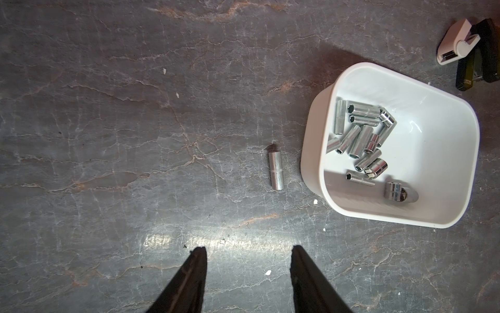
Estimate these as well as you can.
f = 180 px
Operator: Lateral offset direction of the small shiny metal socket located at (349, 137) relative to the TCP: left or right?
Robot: right
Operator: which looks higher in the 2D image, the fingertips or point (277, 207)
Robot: point (277, 207)
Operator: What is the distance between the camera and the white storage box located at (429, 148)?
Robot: 291 mm
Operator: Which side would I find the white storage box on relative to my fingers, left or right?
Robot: right
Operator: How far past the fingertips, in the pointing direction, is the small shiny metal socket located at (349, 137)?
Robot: 183 mm
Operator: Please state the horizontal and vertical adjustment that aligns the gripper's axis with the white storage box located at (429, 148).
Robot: 303 mm right, 33 mm down
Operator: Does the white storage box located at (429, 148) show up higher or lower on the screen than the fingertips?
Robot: higher
